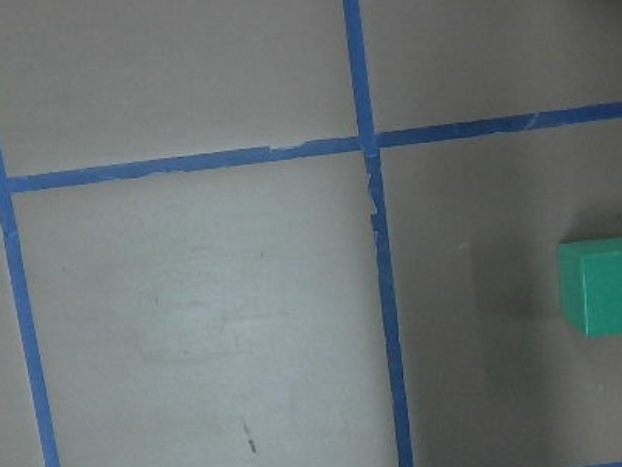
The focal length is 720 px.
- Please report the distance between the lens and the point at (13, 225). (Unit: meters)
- The point at (13, 225) sits about 0.476 m away.
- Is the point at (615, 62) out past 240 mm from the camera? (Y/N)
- Y
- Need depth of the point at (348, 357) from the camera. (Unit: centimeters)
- Maybe 47.7 cm.
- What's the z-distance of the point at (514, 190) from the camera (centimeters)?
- 45.6 cm from the camera.
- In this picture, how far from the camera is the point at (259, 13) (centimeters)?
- I'd estimate 44.9 cm.
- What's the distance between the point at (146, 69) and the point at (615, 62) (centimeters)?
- Close to 29.2 cm.
